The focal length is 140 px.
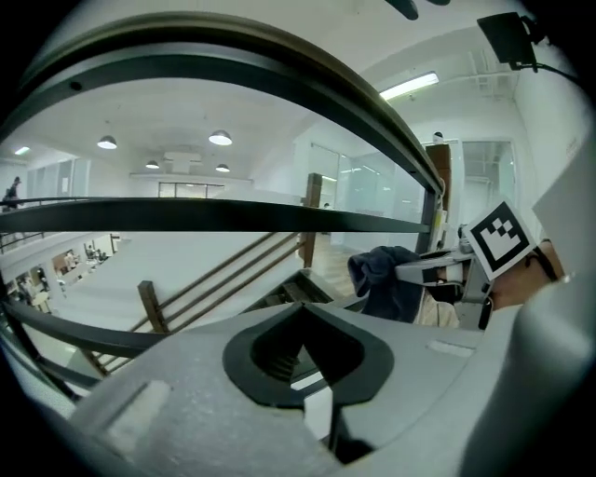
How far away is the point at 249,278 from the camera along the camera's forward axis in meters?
1.594

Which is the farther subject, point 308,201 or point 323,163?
point 323,163

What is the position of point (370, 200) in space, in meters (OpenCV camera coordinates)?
(1.582, -0.807, 2.967)

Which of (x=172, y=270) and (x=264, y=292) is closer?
(x=172, y=270)

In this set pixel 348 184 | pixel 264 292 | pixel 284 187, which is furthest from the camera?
pixel 348 184

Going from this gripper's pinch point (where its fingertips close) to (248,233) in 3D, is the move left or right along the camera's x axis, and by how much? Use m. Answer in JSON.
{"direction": "left", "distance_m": 0.586}

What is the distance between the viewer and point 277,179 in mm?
3258

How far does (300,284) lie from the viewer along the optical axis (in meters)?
1.723

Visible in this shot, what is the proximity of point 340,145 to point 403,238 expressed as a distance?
2.566 metres

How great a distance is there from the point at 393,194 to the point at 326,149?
180.1 cm

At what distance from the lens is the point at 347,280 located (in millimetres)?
1632

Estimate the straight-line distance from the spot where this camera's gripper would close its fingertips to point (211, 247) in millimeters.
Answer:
1575

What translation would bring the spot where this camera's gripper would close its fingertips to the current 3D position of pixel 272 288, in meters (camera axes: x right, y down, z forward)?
(-0.359, 0.607, 1.613)

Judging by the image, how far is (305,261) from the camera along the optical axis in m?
1.853

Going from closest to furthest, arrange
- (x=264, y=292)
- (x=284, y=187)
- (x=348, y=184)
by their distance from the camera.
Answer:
1. (x=264, y=292)
2. (x=284, y=187)
3. (x=348, y=184)

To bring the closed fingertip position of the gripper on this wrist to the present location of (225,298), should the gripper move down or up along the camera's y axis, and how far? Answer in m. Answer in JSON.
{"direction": "down", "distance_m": 0.682}

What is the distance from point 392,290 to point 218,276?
1.665 m

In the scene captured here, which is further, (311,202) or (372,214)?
(372,214)

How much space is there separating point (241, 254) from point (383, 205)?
2807mm

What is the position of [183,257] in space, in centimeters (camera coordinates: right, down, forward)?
(-122.2, 22.3, 124.2)

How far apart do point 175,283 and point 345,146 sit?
4.172 metres

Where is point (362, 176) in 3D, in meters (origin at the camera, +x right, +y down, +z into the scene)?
(1.504, -1.443, 3.105)

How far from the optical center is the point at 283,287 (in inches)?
65.64

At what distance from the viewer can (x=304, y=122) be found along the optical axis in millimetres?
1738

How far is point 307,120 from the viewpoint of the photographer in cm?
168.5

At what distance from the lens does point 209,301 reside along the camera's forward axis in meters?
1.415

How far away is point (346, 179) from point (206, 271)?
3.503 meters
